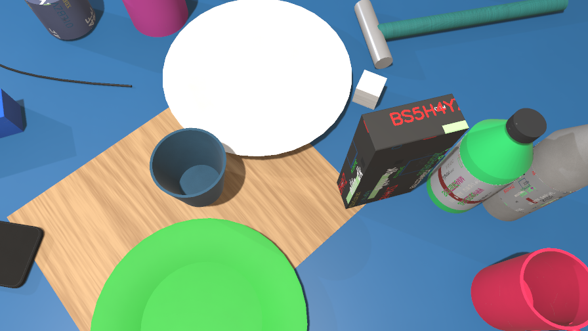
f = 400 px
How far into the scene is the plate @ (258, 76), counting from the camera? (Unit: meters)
0.582 meters
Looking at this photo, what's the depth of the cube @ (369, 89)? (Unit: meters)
0.545 meters
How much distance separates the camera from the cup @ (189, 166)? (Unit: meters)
0.522 meters
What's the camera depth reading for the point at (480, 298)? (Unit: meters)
0.455 meters
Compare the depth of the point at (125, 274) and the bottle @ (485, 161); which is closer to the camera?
The bottle @ (485, 161)
